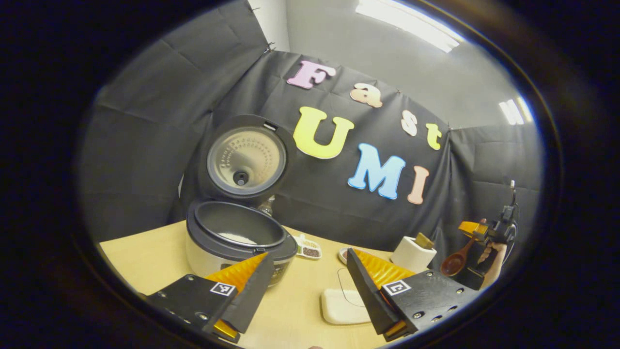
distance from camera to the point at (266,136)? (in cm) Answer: Approximately 35.1 cm.
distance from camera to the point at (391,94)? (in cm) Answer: Approximately 102.3 cm.
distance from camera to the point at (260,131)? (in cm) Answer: Approximately 33.3 cm.
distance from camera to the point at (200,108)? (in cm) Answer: Approximately 62.1 cm.
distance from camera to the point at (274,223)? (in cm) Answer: Approximately 36.0 cm.
